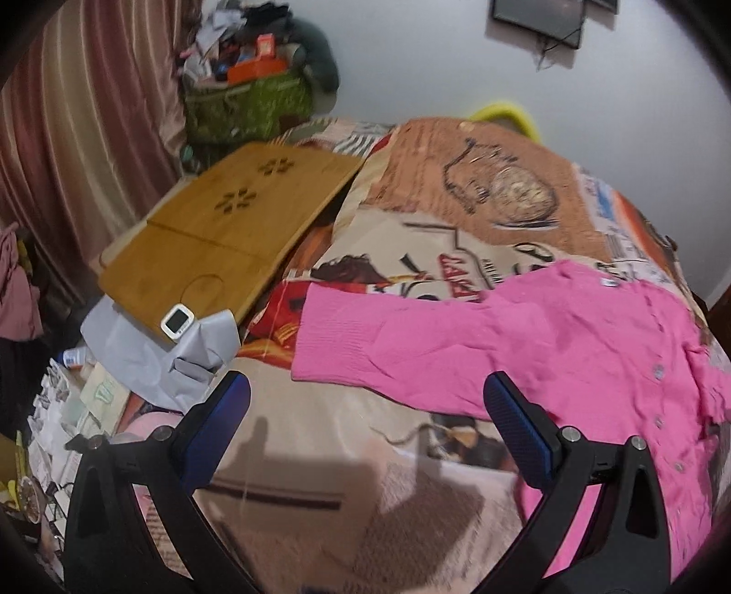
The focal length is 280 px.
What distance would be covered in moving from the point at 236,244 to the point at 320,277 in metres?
0.176

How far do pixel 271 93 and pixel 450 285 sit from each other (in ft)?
3.906

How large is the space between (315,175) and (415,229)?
0.854 feet

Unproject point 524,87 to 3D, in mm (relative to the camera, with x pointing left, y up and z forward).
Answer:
(-701, 921, 851)

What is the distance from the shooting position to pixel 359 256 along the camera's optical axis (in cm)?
31.4

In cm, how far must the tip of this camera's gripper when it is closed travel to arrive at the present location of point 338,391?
6.4

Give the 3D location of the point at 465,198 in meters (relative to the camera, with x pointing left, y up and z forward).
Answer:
(-0.162, 0.158, 0.425)

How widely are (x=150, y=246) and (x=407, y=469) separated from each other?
1.640 ft

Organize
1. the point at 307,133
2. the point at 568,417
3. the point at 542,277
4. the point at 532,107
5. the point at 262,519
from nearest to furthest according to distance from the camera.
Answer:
the point at 262,519
the point at 568,417
the point at 542,277
the point at 307,133
the point at 532,107

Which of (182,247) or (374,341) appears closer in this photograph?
(374,341)

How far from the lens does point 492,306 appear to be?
229 millimetres

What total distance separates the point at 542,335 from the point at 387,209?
0.268 metres

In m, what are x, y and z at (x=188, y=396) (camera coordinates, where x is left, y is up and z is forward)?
(0.191, -0.109, 0.241)

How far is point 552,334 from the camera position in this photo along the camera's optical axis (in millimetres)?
213

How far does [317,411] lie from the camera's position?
174mm

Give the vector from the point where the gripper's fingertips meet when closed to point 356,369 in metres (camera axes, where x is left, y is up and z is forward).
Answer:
(0.007, -0.017, 0.059)

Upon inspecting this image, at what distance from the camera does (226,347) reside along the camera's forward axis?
0.282m

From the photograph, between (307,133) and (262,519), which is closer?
(262,519)

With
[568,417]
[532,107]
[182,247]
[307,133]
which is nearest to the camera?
[568,417]

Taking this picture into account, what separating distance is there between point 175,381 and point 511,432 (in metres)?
0.295

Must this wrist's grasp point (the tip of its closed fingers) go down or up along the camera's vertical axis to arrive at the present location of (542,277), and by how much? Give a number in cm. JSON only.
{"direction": "up", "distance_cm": 5.4}

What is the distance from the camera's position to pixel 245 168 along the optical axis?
526 millimetres

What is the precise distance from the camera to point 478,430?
6.51 inches

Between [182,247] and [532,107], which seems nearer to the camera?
[182,247]

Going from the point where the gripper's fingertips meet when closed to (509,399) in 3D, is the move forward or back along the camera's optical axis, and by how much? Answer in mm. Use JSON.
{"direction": "back", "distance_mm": 44}

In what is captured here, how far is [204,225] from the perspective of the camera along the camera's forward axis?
1.325ft

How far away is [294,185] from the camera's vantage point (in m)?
0.479
